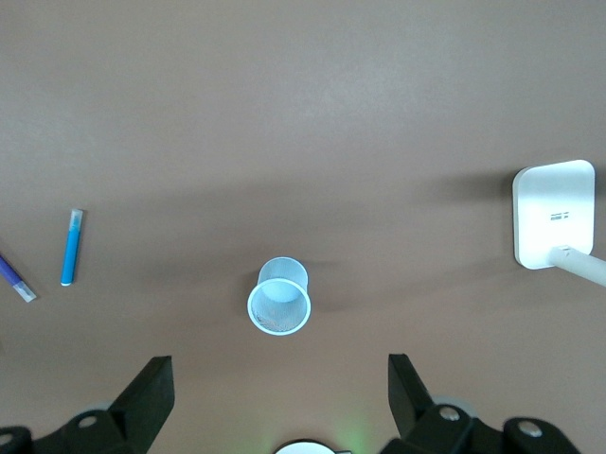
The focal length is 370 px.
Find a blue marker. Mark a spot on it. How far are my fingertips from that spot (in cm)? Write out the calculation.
Where the fingertips would meet: at (281, 361), depth ≈ 16.4 cm
Blue marker: at (77, 213), depth ≈ 58.2 cm
Ahead = object depth - fingertip depth = 58.2 - 16.4 = 41.8 cm
Right of the fingertips ≈ -35.5 cm
Down from the fingertips ≈ -8.4 cm
Total distance = √(ahead² + right² + down²) = √(41.8² + (-35.5)² + (-8.4)²) = 55.5 cm
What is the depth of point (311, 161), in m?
0.566
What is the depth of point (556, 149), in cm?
56.2
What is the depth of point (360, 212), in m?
0.587
